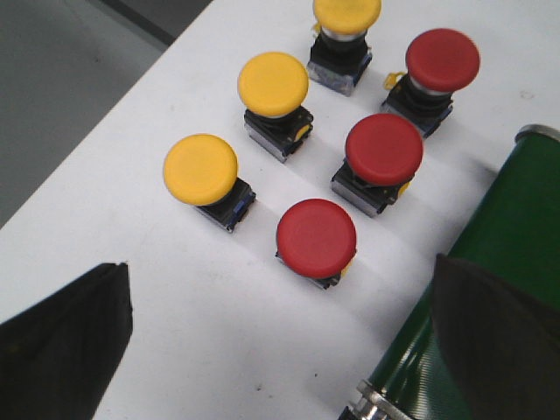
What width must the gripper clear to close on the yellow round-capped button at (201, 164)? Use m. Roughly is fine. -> Around 0.04 m
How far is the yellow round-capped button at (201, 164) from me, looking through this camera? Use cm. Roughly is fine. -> Around 21 cm
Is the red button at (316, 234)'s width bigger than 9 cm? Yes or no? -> No
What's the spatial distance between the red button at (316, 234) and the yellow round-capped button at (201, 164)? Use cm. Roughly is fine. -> Around 7 cm
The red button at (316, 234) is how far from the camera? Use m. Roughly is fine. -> Around 0.20 m
